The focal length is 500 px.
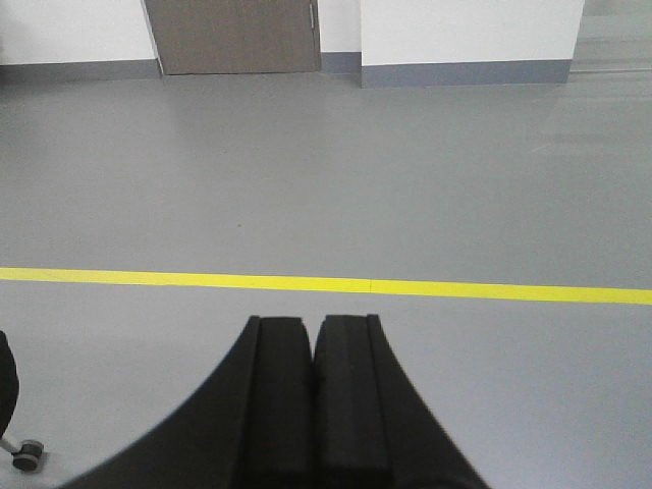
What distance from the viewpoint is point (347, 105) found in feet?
7.70

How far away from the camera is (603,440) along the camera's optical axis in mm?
960

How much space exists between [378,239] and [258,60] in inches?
64.58

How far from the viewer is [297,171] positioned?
6.237 feet

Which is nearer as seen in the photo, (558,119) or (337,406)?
(337,406)

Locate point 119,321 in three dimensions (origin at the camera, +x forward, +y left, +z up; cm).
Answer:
(133.9, 51.7, -26.5)

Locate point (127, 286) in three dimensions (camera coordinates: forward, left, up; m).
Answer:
(1.452, 0.537, -0.189)

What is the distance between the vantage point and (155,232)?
1662 millimetres

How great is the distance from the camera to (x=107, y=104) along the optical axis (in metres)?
2.64

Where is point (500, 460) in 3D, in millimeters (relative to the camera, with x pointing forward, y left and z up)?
(949, -346, -449)

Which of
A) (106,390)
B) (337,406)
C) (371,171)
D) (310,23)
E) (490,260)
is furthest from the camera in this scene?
(310,23)

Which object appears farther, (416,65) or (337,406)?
(416,65)

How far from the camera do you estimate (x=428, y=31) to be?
2311mm

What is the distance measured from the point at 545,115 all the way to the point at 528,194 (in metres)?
0.61

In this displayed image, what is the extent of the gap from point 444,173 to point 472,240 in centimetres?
38.6

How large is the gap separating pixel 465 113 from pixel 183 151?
1205 millimetres

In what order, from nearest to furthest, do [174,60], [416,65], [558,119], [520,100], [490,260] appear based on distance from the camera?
[490,260], [558,119], [520,100], [416,65], [174,60]

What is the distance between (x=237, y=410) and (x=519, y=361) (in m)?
1.16

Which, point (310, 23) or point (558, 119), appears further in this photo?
point (310, 23)

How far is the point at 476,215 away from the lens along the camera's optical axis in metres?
1.57

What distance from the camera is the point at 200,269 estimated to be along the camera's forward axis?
1.49 meters

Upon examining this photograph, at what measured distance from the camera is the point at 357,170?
6.122 ft

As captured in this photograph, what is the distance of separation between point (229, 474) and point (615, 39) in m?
2.84
